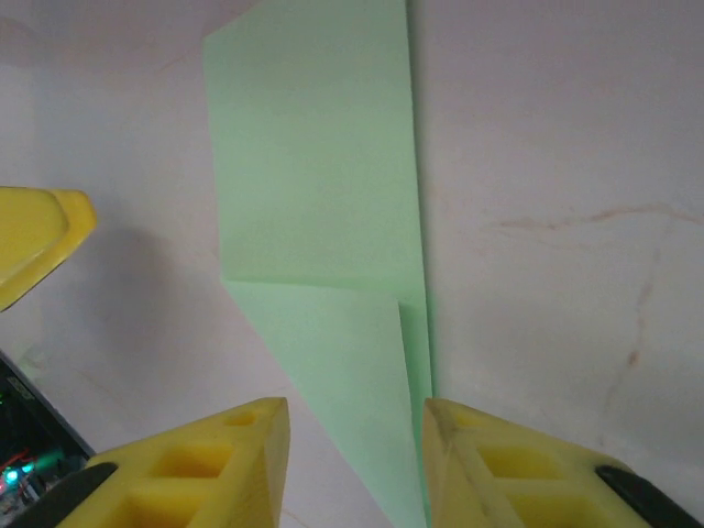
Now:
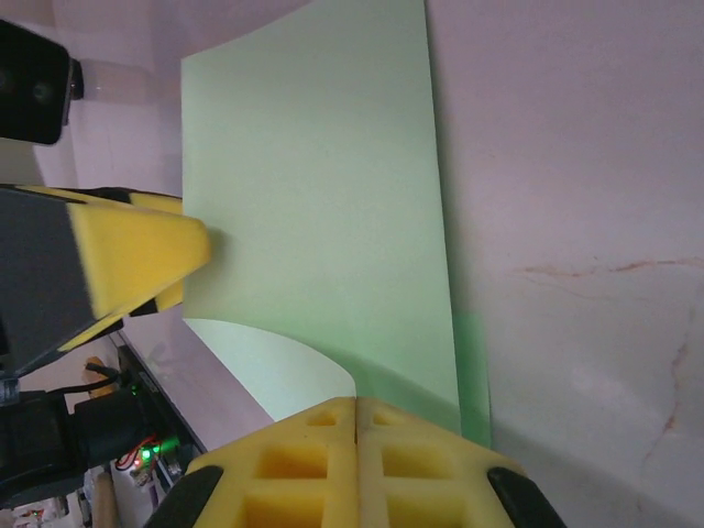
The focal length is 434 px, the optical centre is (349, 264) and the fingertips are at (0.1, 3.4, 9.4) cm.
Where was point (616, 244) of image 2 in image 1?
[591, 196]
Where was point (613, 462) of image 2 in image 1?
[578, 404]
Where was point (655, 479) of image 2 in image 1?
[616, 414]
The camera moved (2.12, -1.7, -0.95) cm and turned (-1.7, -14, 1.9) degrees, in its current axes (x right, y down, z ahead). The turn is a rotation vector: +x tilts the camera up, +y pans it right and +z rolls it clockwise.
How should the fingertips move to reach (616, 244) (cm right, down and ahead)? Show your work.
Match in image 1: (591, 196)
Lens distortion: small
Corrected for the turn = (591, 196) rotated by (1.7, 14, -1.9) degrees = (755, 156)
Disparity in x = 755 − 616 = 139 px
Pixels from centre = 755 − 349 = 406 px
Depth = (focal length × move right − pixels from centre × move ahead) ÷ disparity = (434 × 2.12 − 406 × (-0.95)) ÷ 139 = (920.08 − (-385.7)) ÷ 139 = 1305.78 ÷ 139 = 9.4 cm
Right of the camera = (x − centre x) × depth ÷ focal length = (616 − 349) × 9.4 ÷ 434 = 5.8 cm
Down from the camera = (y − centre y) × depth ÷ focal length = (244 − 264) × 9.4 ÷ 434 = -0.4 cm
From the fingertips = (right, down, depth) − fingertips = (5.8, -0.4, 9.4) − (0.1, 3.4, 9.4) = (5.7, -3.8, 0.0) cm
Would the fingertips close on that exact spot? no
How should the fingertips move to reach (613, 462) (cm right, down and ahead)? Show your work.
Match in image 1: (578, 404)
Lens distortion: small
Corrected for the turn = (578, 404) rotated by (1.7, 14, -1.9) degrees = (739, 404)
Disparity in x = 739 − 613 = 126 px
Pixels from centre = 739 − 349 = 390 px
Depth = (focal length × move right − pixels from centre × move ahead) ÷ disparity = (434 × 2.12 − 390 × (-0.95)) ÷ 126 = (920.08 − (-370.5)) ÷ 126 = 1290.58 ÷ 126 = 10.2 cm
Right of the camera = (x − centre x) × depth ÷ focal length = (613 − 349) × 10.2 ÷ 434 = 6.2 cm
Down from the camera = (y − centre y) × depth ÷ focal length = (462 − 264) × 10.2 ÷ 434 = 4.7 cm
From the fingertips = (right, down, depth) − fingertips = (6.2, 4.7, 10.2) − (0.1, 3.4, 9.4) = (6.1, 1.3, 0.8) cm
Would the fingertips close on that exact spot? no
